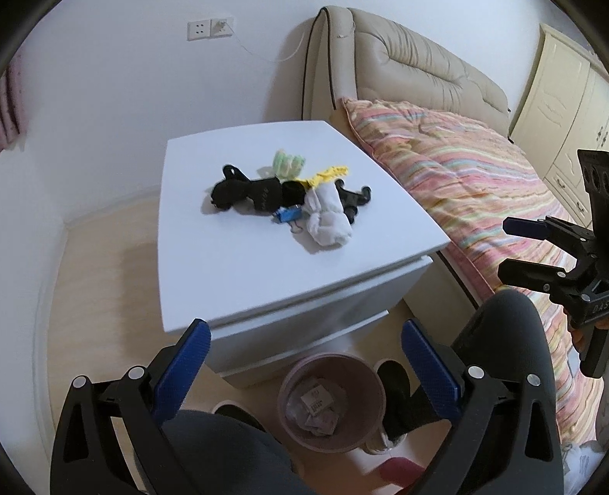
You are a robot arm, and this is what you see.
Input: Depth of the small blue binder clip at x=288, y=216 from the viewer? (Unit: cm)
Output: 25.7 cm
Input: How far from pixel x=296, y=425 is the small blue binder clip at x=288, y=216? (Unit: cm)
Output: 49.7 cm
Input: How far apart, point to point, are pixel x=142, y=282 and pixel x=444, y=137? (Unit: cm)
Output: 112.8 cm
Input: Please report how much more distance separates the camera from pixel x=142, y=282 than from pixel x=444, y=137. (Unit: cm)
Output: 9.7 cm
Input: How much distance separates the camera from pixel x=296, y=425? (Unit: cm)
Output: 45.1 cm
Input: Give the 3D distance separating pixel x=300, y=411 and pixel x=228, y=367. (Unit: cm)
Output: 29.8 cm
